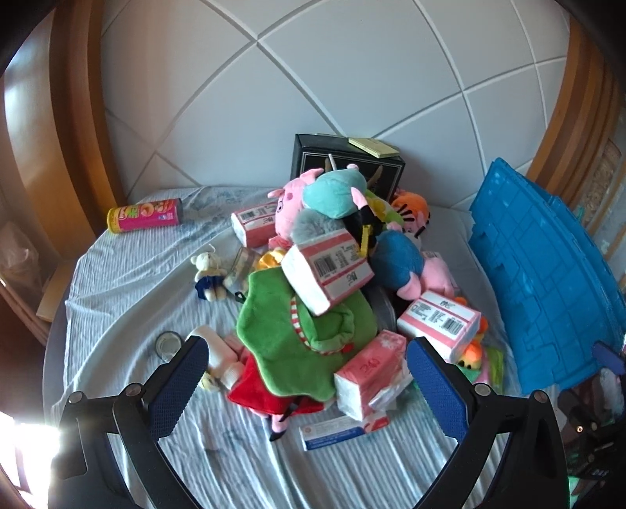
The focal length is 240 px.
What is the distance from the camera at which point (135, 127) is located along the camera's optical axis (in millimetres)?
485

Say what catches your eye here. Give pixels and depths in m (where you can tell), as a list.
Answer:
- small bear (207, 274): 0.430 m
- green plush (297, 341): 0.292 m
- black gift box (319, 145): 0.534 m
- pink snack can (147, 215): 0.485 m
- blue crate (548, 290)

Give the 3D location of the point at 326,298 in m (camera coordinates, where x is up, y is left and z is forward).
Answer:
(-0.037, -0.021, 0.289)

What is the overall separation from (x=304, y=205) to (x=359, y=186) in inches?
4.20

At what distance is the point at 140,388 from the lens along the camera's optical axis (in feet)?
0.209

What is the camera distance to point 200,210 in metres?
0.598

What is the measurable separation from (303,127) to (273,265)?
42.2 cm

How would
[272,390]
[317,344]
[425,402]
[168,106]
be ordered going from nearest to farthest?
[272,390], [317,344], [425,402], [168,106]

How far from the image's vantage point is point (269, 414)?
0.282 m

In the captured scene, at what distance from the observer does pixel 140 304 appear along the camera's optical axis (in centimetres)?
37.5

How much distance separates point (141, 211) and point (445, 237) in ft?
2.845

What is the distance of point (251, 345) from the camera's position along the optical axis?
0.270 m

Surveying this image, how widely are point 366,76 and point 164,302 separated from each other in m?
0.718

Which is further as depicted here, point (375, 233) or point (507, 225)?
point (507, 225)

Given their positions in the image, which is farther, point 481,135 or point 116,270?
point 481,135

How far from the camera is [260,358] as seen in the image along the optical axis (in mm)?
265

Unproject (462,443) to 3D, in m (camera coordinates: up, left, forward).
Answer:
(-0.048, -0.042, 0.042)

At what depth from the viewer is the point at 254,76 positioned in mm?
458
